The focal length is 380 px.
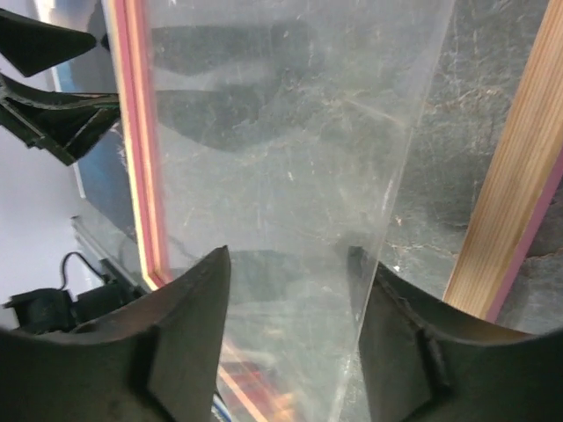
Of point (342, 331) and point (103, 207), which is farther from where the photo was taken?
point (103, 207)

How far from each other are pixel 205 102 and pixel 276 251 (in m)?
0.12

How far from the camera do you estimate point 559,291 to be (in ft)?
0.41

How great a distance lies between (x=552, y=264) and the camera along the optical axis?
0.12m

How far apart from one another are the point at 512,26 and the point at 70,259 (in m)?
0.92

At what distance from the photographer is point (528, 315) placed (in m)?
0.14

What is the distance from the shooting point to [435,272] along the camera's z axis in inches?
6.38

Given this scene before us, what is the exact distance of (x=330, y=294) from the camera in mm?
221

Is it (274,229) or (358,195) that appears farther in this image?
(274,229)

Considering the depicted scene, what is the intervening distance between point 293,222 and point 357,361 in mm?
89

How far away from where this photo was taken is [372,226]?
0.18m

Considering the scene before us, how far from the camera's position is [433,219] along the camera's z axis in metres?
0.16

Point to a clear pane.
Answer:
[274,132]

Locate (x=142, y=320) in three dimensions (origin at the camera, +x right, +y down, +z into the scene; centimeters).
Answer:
(-2.9, 2.3, 7.9)

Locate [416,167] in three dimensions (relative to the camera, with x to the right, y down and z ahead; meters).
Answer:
(0.056, -0.018, 0.156)

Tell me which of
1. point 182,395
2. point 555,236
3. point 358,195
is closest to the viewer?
point 182,395

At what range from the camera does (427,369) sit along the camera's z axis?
0.07m

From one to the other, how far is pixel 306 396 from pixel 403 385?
0.705ft
